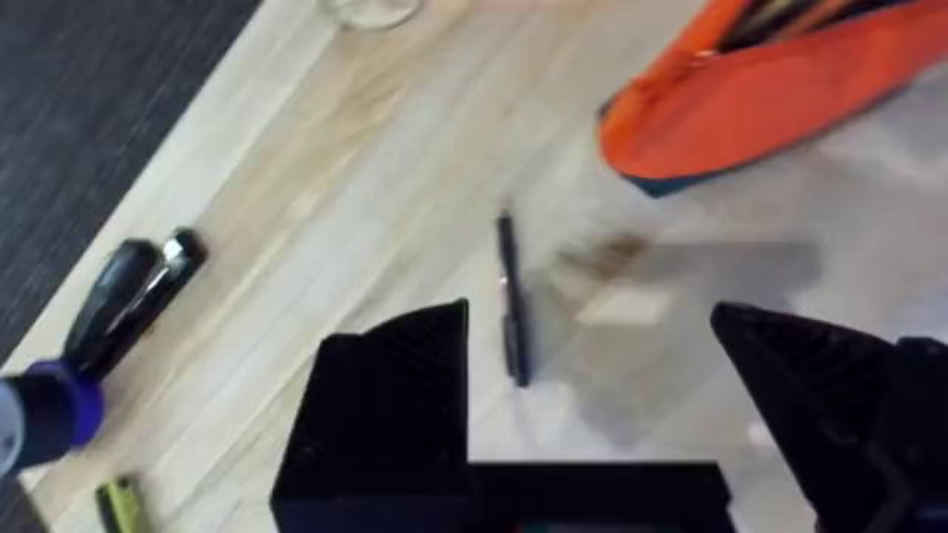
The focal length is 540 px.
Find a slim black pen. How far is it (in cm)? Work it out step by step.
Position in the image: (511, 298)
Edges: (506, 210), (520, 387)
Span in pixels = sqrt((520 - 506)**2 + (387 - 210)**2) = 178 px
True span ~ 13.3 cm
Depth = focal length * true span / span in pixels = 540 * 13.3 / 178 = 40.3 cm
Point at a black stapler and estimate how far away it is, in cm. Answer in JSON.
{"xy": [135, 298], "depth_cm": 49.9}
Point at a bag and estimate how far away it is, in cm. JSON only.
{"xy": [770, 89], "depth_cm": 29.2}
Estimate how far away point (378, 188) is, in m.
0.455
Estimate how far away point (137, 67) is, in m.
1.802
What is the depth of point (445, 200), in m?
0.434
